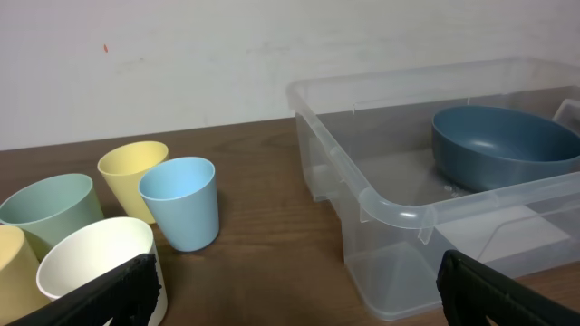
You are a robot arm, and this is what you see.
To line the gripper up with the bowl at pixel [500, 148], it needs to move 298 mm right.
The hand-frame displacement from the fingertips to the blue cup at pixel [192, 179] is 112 mm left, 91 mm down and 220 mm forward.
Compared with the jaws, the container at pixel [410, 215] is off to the right.
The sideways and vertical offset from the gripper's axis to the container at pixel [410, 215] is 67 mm right and 27 mm down.
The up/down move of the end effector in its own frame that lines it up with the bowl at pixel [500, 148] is 91 mm down.
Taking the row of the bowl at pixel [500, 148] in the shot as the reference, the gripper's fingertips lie below it.
